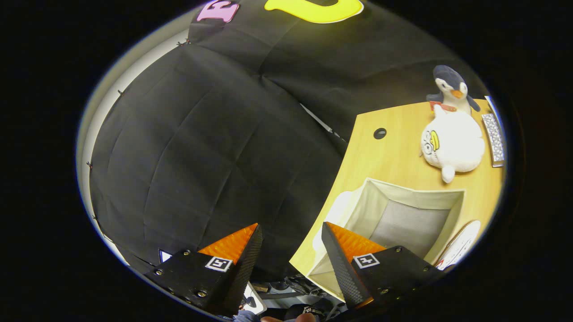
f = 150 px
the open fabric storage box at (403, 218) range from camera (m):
0.289
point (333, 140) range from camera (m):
0.957
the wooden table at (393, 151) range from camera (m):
0.456
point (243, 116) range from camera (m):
0.749
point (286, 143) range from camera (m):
0.830
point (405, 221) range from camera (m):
0.282
